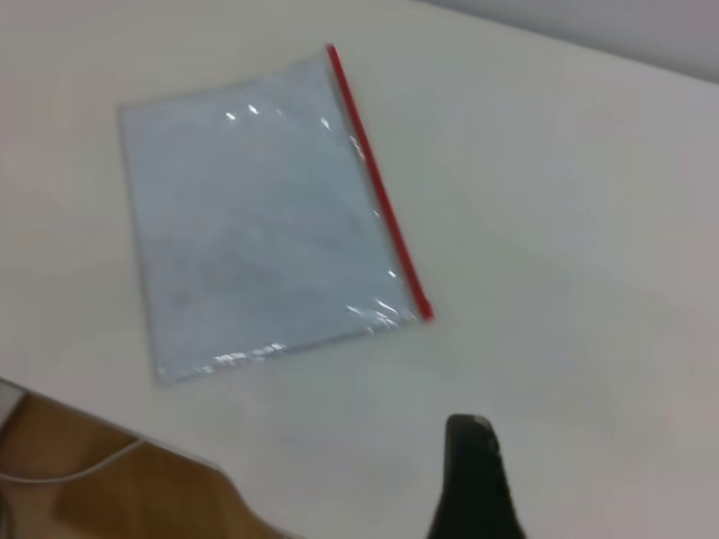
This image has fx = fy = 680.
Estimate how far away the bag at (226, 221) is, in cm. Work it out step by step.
Physical span ≈ 24.0 cm
Endpoints: (135, 245), (381, 181)
Span in pixels = √((381 − 135)² + (245 − 181)²) = 254 px
Distance = focal length × physical span / span in pixels = 680 × 24.0 / 254 = 64.3 cm
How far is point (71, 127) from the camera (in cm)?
70.0
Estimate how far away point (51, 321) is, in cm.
58.6
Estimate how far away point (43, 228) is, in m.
0.635
